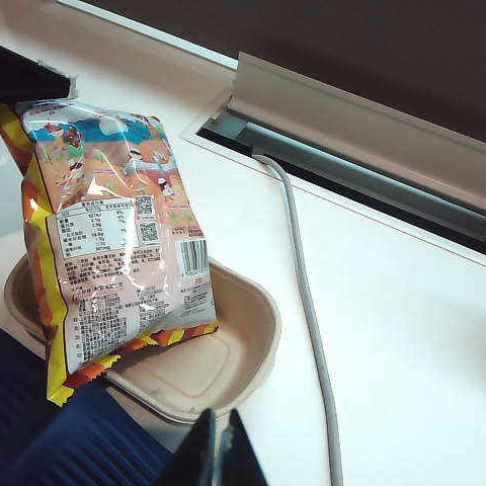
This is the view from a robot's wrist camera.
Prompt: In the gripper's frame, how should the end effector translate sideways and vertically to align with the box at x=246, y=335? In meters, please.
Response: 0.006 m left / 0.160 m down.

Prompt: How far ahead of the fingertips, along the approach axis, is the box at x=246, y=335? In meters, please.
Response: 0.196 m.

